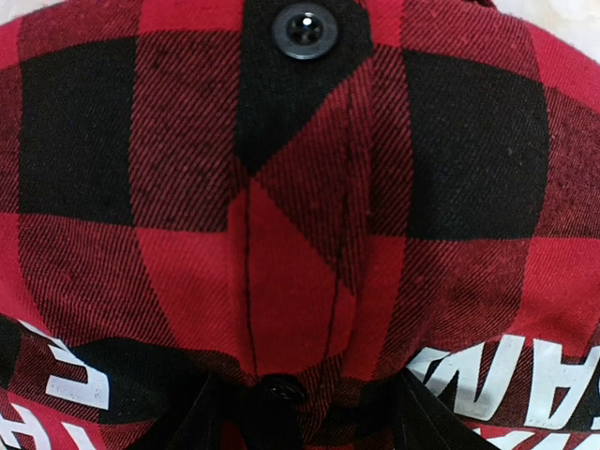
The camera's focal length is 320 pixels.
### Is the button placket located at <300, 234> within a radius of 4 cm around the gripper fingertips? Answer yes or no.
no

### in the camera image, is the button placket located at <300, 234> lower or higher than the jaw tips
higher

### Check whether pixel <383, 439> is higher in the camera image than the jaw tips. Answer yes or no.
no

